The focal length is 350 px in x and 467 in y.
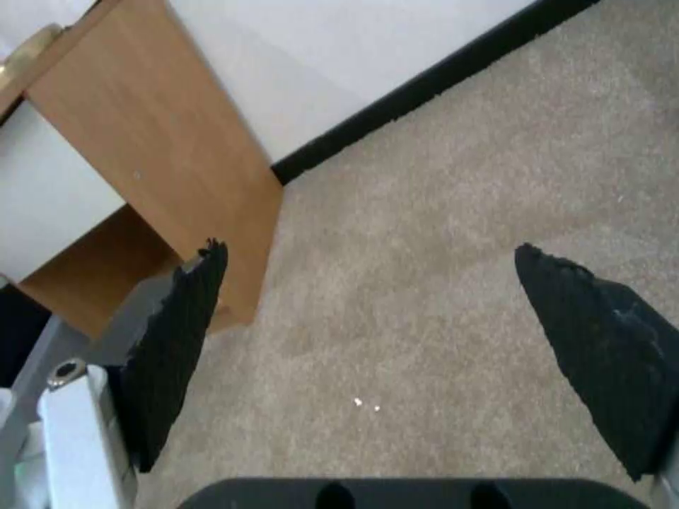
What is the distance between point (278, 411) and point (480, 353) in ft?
1.004

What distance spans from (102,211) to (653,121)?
77.6cm

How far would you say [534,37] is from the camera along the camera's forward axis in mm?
631

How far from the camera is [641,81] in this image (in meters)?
0.467

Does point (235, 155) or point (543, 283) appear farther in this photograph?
point (235, 155)

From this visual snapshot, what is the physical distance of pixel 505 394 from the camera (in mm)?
373

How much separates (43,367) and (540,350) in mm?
901

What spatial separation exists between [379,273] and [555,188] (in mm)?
263

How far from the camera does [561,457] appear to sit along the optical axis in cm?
32.0

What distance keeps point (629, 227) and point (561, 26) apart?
1.206 feet

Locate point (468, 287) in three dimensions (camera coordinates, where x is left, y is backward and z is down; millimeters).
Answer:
(-172, -462, 34)

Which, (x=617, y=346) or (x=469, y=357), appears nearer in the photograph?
(x=617, y=346)

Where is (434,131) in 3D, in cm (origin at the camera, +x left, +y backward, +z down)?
(-18.1, -66.3, -17.7)

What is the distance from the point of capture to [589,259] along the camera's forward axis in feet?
1.289

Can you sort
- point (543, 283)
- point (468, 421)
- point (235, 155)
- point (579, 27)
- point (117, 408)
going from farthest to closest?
point (235, 155), point (579, 27), point (468, 421), point (543, 283), point (117, 408)

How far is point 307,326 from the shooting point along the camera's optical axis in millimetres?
593

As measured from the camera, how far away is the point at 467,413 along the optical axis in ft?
1.265

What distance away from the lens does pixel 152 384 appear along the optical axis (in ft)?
0.261

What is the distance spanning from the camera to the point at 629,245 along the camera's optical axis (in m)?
0.377

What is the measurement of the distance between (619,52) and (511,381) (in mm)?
423

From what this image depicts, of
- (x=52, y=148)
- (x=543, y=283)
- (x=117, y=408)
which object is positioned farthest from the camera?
(x=52, y=148)

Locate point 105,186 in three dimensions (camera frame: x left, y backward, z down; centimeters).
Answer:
(34.6, -50.4, -7.5)
